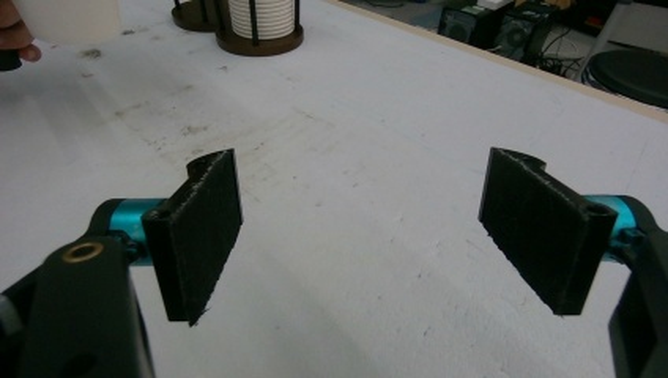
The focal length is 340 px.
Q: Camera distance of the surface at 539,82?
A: Roughly 0.370 m from the viewpoint.
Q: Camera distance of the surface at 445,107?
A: Roughly 0.327 m from the viewpoint.
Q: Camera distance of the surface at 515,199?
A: Roughly 0.092 m from the viewpoint.
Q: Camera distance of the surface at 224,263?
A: Roughly 0.096 m from the viewpoint.
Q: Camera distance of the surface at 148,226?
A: Roughly 0.069 m from the viewpoint.
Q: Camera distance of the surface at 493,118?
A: Roughly 0.317 m from the viewpoint.
